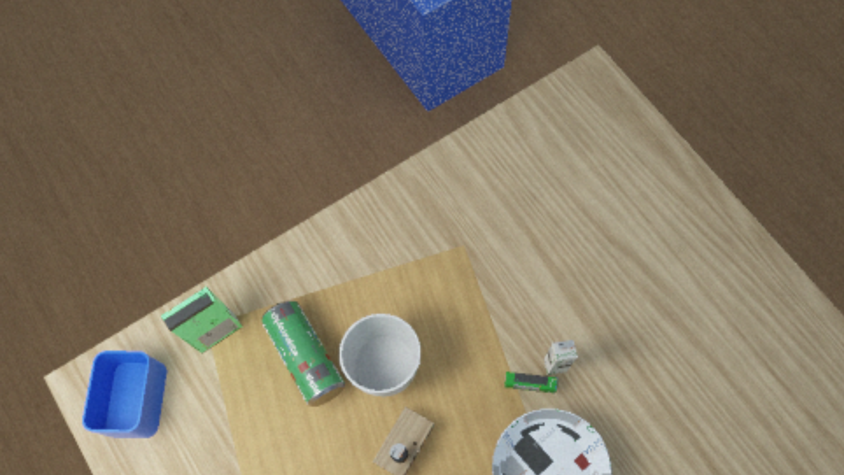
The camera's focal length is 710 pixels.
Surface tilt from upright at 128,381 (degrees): 90
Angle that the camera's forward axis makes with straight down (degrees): 23
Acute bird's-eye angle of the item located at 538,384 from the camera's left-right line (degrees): 7
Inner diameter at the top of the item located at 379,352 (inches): 3.6
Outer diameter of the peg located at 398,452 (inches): 0.8
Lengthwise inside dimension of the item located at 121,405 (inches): 3.7
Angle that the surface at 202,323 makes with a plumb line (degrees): 0
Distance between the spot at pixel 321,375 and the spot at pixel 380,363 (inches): 3.4
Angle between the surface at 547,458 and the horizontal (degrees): 0
